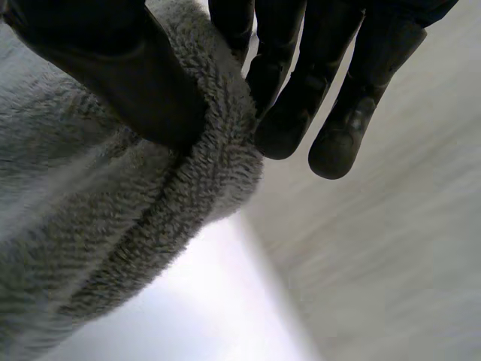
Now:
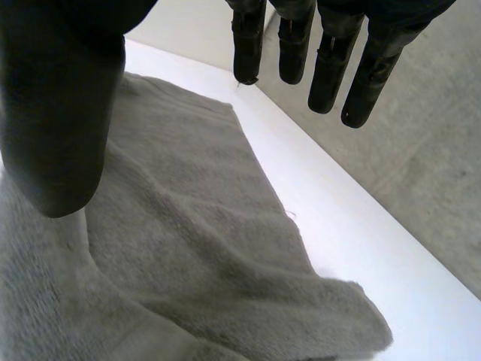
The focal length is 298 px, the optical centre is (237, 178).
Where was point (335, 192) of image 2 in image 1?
[228, 256]
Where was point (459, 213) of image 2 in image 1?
[333, 300]
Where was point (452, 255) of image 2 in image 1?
[319, 339]
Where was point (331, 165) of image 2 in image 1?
[237, 225]
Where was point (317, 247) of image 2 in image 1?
[181, 317]
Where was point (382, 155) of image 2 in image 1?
[283, 227]
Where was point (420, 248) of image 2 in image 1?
[294, 327]
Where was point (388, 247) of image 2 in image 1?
[261, 323]
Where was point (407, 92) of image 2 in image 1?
[316, 177]
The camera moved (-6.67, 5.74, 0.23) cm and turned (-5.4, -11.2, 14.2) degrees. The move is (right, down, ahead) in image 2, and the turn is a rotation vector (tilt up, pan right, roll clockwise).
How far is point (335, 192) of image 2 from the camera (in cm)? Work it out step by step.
Same point in image 1: (228, 256)
Lens distortion: small
Corrected for the turn = (228, 256) rotated by (5.4, 11.2, -14.2) degrees = (302, 221)
Shift in x = 302 - 335 = -33 px
Pixels from centre = 302 - 237 = 65 px
Depth = (focal length × move right - pixels from centre × move ahead) / shift = (298 × (-6.67) - 65 × 0.23) / (-33) = (-1987.66 - 14.95) / (-33) = -2002.61 / (-33) = 60.7 cm
